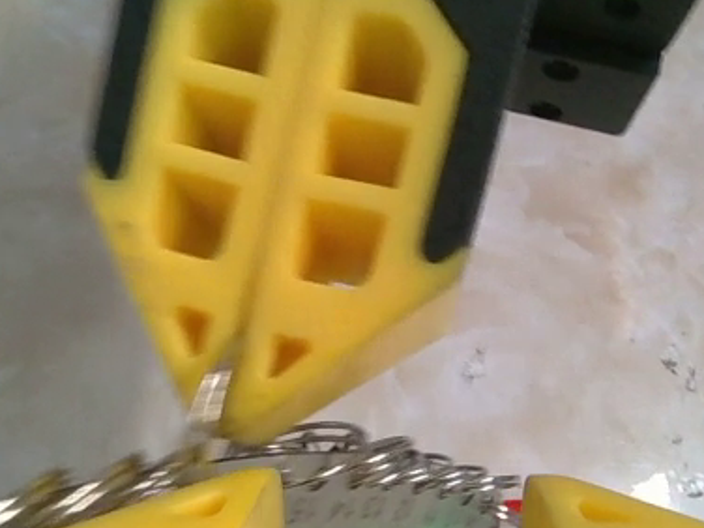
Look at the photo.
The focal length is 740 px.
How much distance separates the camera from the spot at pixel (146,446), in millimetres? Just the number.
218
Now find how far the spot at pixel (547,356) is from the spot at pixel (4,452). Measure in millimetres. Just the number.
170
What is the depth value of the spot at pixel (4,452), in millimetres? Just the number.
213
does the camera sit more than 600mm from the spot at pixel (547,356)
No
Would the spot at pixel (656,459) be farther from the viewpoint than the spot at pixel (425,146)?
Yes
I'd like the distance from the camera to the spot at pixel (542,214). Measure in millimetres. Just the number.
290
